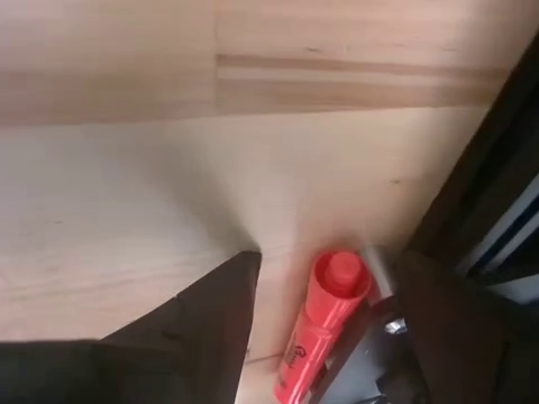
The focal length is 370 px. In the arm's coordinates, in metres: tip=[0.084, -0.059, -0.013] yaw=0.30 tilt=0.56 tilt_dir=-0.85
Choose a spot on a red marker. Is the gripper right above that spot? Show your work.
Red marker: pixel (326, 309)
Where the gripper would land: (324, 256)
Offset right in the picture ~ -0.003 m
Offset up in the picture ~ -0.015 m
Picture right, in the arm's axes = (cos(yaw), sin(yaw)) = (cos(0.30), sin(0.30)) = (0.955, 0.296)
Picture up, in the arm's axes = (-sin(yaw), cos(yaw)) = (-0.296, 0.955)
Move = offset right * picture right + offset up * picture up = -0.003 * (0.955, 0.296) + (-0.015) * (-0.296, 0.955) = (0.002, -0.015) m
Goal = tip + move = (0.084, -0.059) + (0.002, -0.015) = (0.086, -0.074) m
Length of the move = sqrt(0.002**2 + (-0.015)**2) = 0.015 m
Lined up (within 0.02 m)? 0.015 < 0.02, so yes
